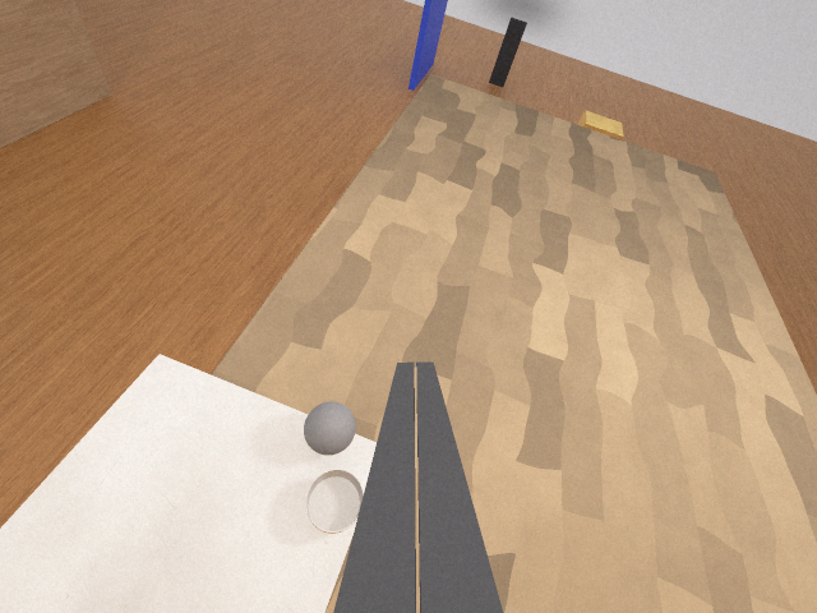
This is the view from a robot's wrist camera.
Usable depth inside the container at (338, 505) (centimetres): 2
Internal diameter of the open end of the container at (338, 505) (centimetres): 6
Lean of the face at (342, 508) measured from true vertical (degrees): 90
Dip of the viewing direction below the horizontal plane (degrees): 51
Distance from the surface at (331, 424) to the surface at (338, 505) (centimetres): 8
